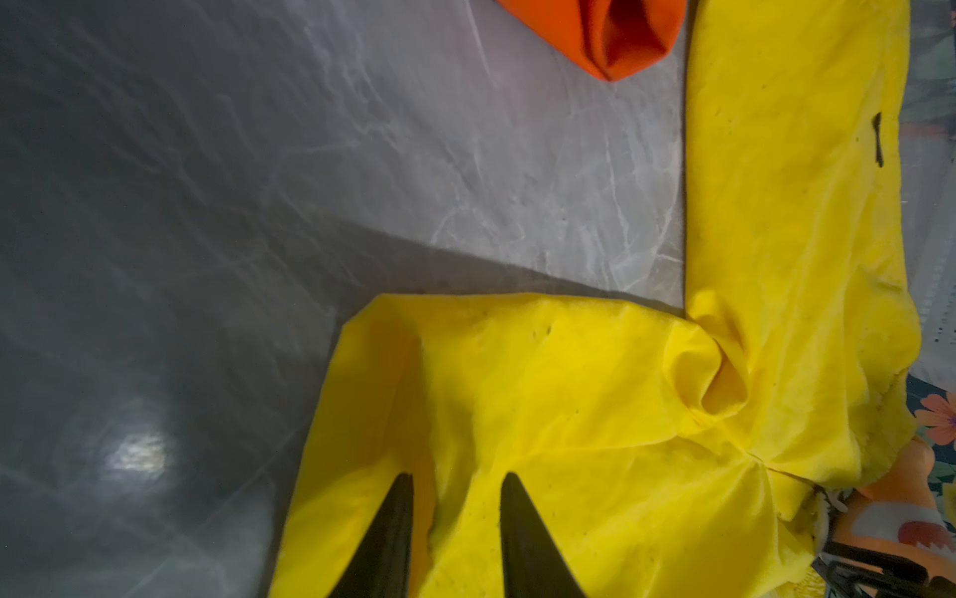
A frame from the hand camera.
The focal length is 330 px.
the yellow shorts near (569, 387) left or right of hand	Right.
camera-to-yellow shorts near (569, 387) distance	136 mm.
